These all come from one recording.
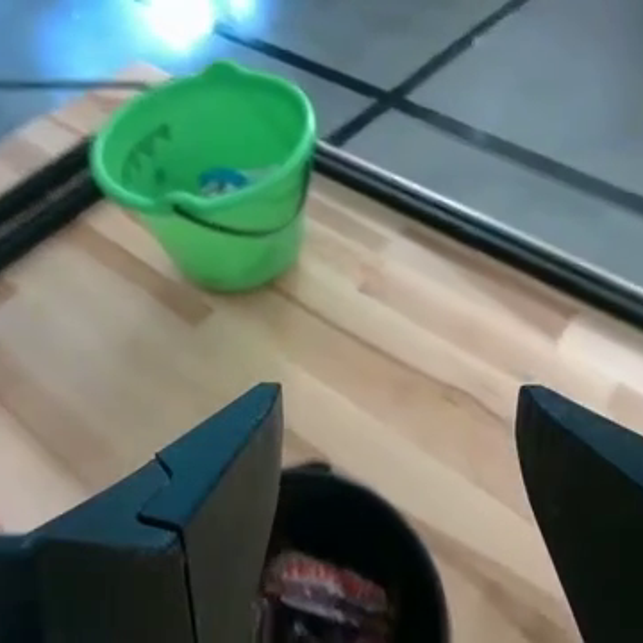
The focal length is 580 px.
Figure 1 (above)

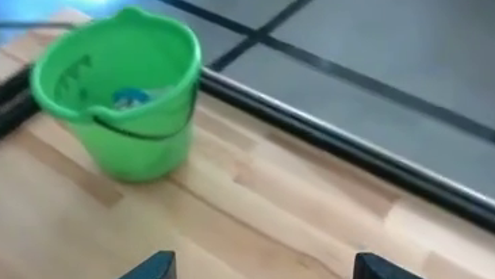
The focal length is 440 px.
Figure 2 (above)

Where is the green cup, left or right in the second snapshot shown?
left
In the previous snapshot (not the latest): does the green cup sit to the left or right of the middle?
left
